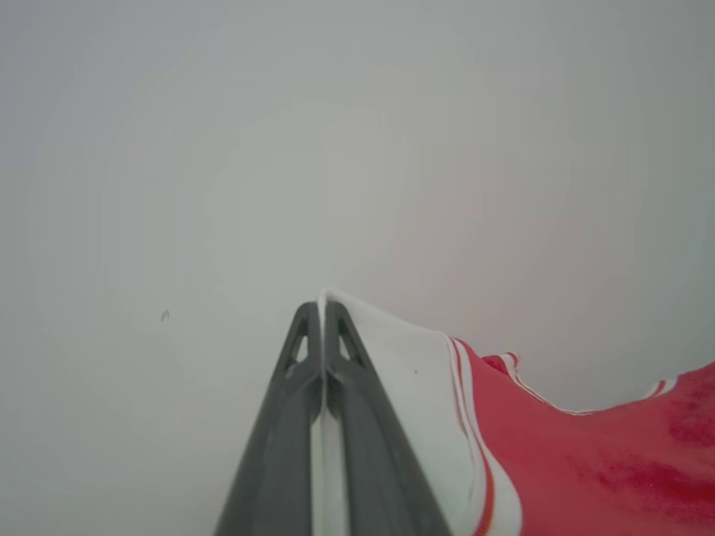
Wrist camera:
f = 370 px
Query: Of the surface at column 249, row 94 and the surface at column 583, row 107, which lies nearer to the camera?
Result: The surface at column 249, row 94.
Query: Is the surface at column 640, row 30 located more distant from the camera compared to the surface at column 196, row 49? Answer yes or no.
Result: Yes.
Query: How far away does the surface at column 142, row 87 sit from the point where this was shot?
Result: 26.2cm.
Query: What's the distance from my viewpoint to the surface at column 284, row 123?
Result: 29.6cm.
Query: I want to know how far the surface at column 76, row 132 is from the camera.
Result: 24.8cm.
